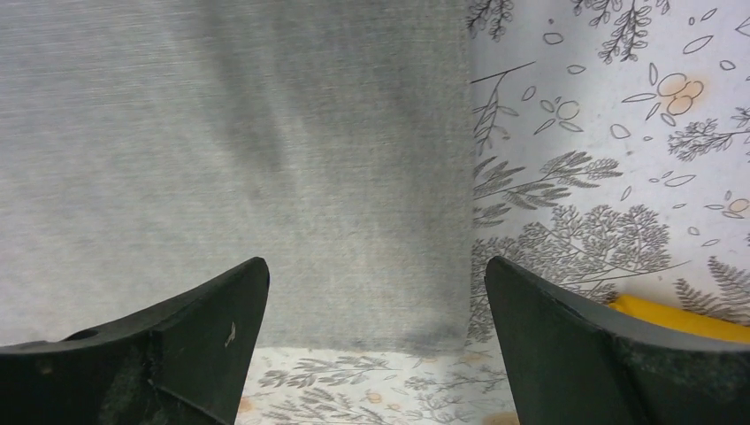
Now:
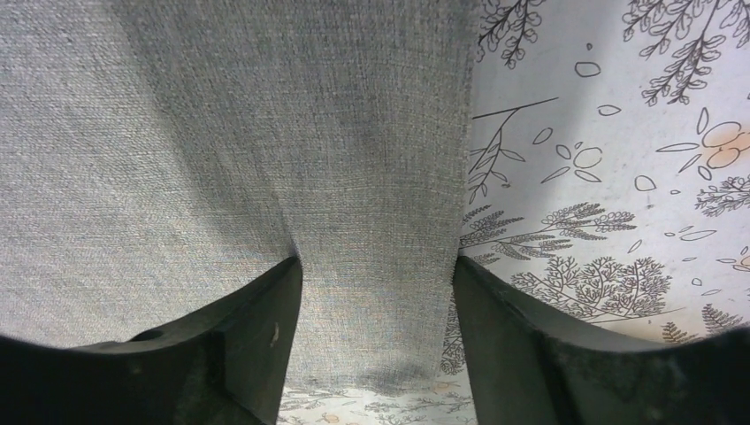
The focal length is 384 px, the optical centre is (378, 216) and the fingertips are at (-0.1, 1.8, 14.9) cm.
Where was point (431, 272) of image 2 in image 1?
[454, 219]
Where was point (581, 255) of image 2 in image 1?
[580, 203]
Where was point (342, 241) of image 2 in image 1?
[382, 192]
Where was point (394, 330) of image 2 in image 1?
[428, 286]
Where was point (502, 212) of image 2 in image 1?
[507, 163]
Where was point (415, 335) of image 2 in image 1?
[445, 290]
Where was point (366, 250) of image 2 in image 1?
[400, 201]
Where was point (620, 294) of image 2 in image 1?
[624, 245]
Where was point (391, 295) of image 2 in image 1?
[422, 246]
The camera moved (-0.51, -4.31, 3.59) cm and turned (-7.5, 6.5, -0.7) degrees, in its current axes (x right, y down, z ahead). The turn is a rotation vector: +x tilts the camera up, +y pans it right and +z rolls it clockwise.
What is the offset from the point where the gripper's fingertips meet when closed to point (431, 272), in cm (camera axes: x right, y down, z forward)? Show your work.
In image 1: (454, 219)
Lens distortion: small
Without the rotation = (454, 219) rotated by (7.5, -6.5, 0.7) degrees = (410, 169)
Parallax in y = 169 - 272 = -103 px
Pixels from centre = 169 - 216 = -47 px
Depth = (focal length × move down - pixels from centre × move ahead) / parallax = (384 × (-4.31) - (-47) × 3.59) / (-103) = (-1655.04 - (-168.73)) / (-103) = -1486.31 / (-103) = 14.4 cm
Right of the camera = (x - centre x) × depth / focal length = (431 - 378) × 14.4 / 384 = 2.0 cm
Down from the camera = (y - centre y) × depth / focal length = (272 - 216) × 14.4 / 384 = 2.1 cm
Offset = (right, down, depth) - fingertips = (2.0, 2.1, 14.4) - (-0.1, 1.8, 14.9) = (2.1, 0.3, -0.5) cm
Between the fingers? maybe
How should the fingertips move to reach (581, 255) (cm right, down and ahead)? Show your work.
In image 1: (580, 203)
Lens distortion: small
Without the rotation = (580, 203) rotated by (7.5, -6.5, 0.7) degrees = (530, 156)
Parallax in y = 156 - 255 = -99 px
Pixels from centre = 156 - 216 = -60 px
Depth = (focal length × move down - pixels from centre × move ahead) / parallax = (384 × (-4.31) - (-60) × 3.59) / (-99) = (-1655.04 - (-215.4)) / (-99) = -1439.64 / (-99) = 14.5 cm
Right of the camera = (x - centre x) × depth / focal length = (581 - 378) × 14.5 / 384 = 7.7 cm
Down from the camera = (y - centre y) × depth / focal length = (255 - 216) × 14.5 / 384 = 1.5 cm
Offset = (right, down, depth) - fingertips = (7.7, 1.5, 14.5) - (-0.1, 1.8, 14.9) = (7.8, -0.3, -0.4) cm
Between the fingers? no
